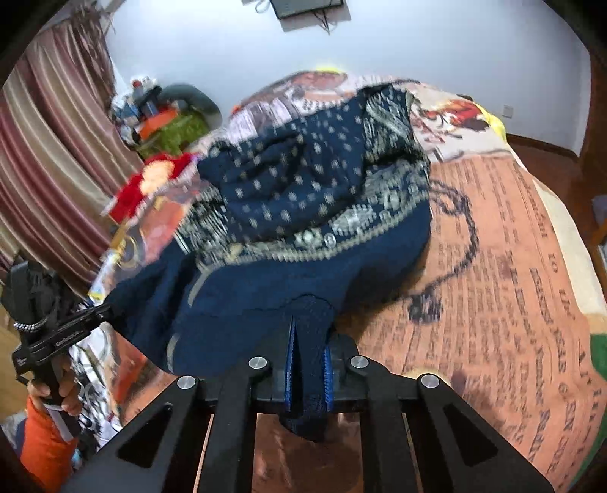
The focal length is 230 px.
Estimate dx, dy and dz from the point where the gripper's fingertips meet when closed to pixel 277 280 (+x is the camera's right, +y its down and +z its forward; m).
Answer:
(-0.026, -0.014, 0.078)

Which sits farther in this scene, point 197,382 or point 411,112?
point 411,112

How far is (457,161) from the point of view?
0.257 meters

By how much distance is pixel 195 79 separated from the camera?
1211 mm

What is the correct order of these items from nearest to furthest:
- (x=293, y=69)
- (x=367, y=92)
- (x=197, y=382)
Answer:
1. (x=197, y=382)
2. (x=367, y=92)
3. (x=293, y=69)

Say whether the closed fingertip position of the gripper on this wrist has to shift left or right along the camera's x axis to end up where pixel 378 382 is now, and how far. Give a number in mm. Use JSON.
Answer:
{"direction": "right", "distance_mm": 23}

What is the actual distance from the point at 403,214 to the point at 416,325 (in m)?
0.120

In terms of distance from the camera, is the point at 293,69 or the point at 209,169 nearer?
the point at 209,169

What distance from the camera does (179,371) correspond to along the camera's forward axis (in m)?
0.160

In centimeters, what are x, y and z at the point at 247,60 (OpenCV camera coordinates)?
(-38.8, -130.0, 110.8)

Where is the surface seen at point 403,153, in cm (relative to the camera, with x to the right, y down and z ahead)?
(13.4, -14.0, 27.8)

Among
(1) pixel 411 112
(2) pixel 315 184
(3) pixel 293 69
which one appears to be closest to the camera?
(2) pixel 315 184

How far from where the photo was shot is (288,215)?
0.261 m

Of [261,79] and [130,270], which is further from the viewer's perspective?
[261,79]

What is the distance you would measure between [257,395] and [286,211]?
0.221 metres

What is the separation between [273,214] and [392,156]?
0.599 ft

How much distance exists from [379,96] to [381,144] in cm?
11.9

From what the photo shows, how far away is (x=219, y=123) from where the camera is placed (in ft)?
5.119

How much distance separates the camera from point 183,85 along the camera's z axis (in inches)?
45.12

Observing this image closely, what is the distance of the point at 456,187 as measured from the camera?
232 mm

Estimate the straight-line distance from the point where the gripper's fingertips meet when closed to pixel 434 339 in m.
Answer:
0.092

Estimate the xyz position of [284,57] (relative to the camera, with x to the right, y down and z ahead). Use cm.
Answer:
(-13.7, -126.3, 108.3)

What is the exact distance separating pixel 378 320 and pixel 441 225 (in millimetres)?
122

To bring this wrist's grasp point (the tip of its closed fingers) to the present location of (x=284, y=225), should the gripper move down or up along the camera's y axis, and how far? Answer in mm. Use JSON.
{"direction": "up", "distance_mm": 71}

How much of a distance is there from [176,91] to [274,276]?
170.3 centimetres

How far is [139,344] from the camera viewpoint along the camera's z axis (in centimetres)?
18.1

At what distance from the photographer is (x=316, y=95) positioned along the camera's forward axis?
0.582 m
